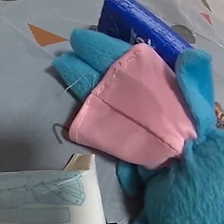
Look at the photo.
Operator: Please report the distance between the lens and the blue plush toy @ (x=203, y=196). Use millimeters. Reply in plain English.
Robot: The blue plush toy @ (x=203, y=196) appears at a camera distance of 94 millimeters.
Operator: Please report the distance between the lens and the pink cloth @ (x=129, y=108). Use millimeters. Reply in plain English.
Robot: The pink cloth @ (x=129, y=108) appears at a camera distance of 125 millimeters.
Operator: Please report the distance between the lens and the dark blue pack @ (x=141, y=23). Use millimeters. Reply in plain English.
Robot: The dark blue pack @ (x=141, y=23) appears at a camera distance of 144 millimeters.
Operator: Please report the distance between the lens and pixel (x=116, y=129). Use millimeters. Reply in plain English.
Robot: Pixel (x=116, y=129) appears at a camera distance of 128 millimeters.
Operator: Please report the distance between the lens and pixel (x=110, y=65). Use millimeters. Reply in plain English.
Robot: Pixel (x=110, y=65) appears at a camera distance of 142 millimeters.
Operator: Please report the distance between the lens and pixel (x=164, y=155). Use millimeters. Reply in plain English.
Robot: Pixel (x=164, y=155) appears at a camera distance of 115 millimeters.
